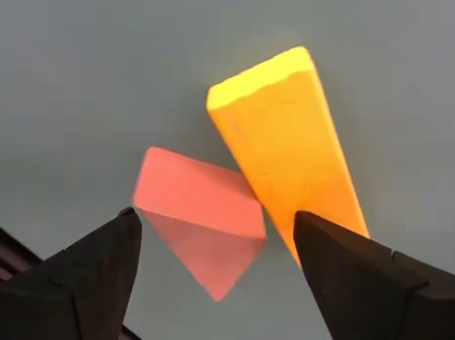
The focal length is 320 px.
Question: If y counts upward from the bottom of the image, does max(y of the red wedge, y of the yellow bar) equal the y of the red wedge?
Answer: No.

Question: Approaching the red wedge to sweep it over to the yellow bar: come at it from the right or left, in camera terms?
Answer: Left.

Question: Turn the photo upside down with a half-turn. Is the red wedge then to the left or right of the yellow bar?
Answer: Right.

Question: Which of the yellow bar or the red wedge survives longer if the picture is cropped downward from its top?
Answer: The red wedge.

